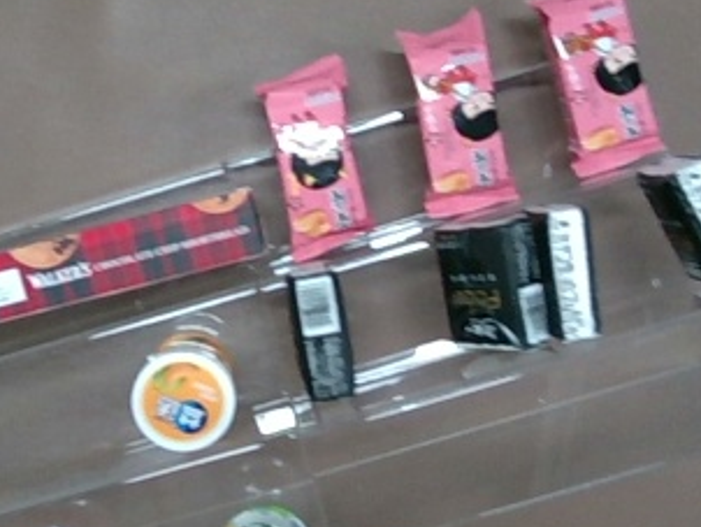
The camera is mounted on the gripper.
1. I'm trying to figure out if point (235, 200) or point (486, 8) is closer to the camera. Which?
Point (235, 200)
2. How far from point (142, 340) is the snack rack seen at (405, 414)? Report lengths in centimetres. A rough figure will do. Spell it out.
Nineteen centimetres
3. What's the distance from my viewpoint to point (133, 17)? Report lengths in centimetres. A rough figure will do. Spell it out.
Sixty-two centimetres
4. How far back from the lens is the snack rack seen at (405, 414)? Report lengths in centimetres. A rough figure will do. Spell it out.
Sixty-four centimetres
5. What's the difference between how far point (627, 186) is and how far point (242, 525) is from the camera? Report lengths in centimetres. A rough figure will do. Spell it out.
Eighteen centimetres
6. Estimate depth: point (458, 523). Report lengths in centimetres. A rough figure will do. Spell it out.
Sixty-six centimetres
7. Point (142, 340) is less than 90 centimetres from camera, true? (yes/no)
Yes
